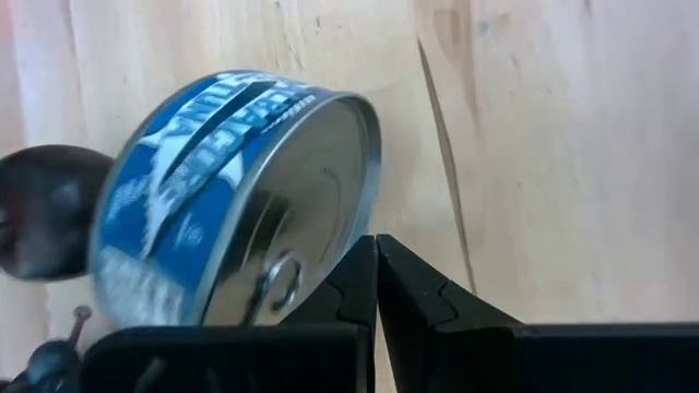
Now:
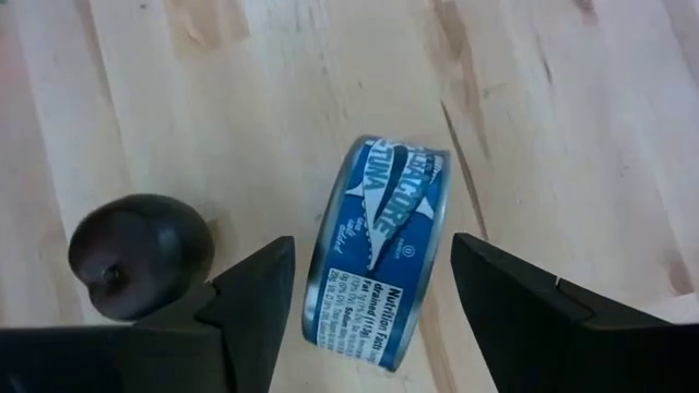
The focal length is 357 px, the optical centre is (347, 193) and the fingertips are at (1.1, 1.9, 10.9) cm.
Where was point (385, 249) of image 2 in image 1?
[165, 230]
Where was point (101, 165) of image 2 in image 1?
[63, 118]
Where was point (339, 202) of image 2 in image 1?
[128, 153]
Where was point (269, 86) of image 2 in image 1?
[218, 26]
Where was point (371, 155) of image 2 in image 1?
[208, 91]
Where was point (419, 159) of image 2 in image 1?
[275, 99]
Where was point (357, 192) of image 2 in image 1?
[153, 140]
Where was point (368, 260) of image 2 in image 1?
[141, 244]
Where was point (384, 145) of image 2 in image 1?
[242, 80]
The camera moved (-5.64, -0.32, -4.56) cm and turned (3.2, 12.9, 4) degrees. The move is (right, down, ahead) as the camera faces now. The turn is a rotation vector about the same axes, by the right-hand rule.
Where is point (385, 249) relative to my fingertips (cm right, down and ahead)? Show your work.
Match in image 1: (165, 230)
Lens distortion: small
With the camera's turn undone = (165, 230) rotated by (-3.2, -12.9, -4) degrees = (51, 276)
Parallax in x = 51 - 385 = -334 px
Pixels from centre = 51 - 347 = -296 px
Depth = (focal length · move right - pixels from centre · move ahead) / parallax = (357 · (-5.64) - (-296) · (-4.56)) / (-334) = (-2013.48 - 1349.76) / (-334) = -3363.24 / (-334) = 10.1 cm
Right of the camera = (x - centre x) · depth / focal length = (385 - 347) · 10.1 / 357 = 1.1 cm
Down from the camera = (y - centre y) · depth / focal length = (249 - 193) · 10.1 / 357 = 1.6 cm
From the fingertips = (right, down, depth) - fingertips = (1.1, 1.6, 10.1) - (1.1, 1.9, 10.9) = (0.0, -0.3, -0.8) cm
Would closing now pinch that exact spot? yes
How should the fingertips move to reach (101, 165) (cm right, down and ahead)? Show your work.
Match in image 1: (63, 118)
Lens distortion: small
With the camera's turn undone = (63, 118) rotated by (-3.2, -12.9, -4) degrees = (-101, 150)
Parallax in x = -101 - 101 = -202 px
Pixels from centre = -101 - 347 = -448 px
Depth = (focal length · move right - pixels from centre · move ahead) / parallax = (357 · (-5.64) - (-448) · (-4.56)) / (-202) = (-2013.48 - 2042.88) / (-202) = -4056.36 / (-202) = 20.1 cm
Right of the camera ≈ -14.1 cm
Down from the camera ≈ -1.6 cm
From the fingertips = (right, down, depth) - fingertips = (-14.1, -1.6, 20.1) - (1.1, 1.9, 10.9) = (-15.2, -3.5, 9.2) cm
Would closing now pinch that exact spot? no
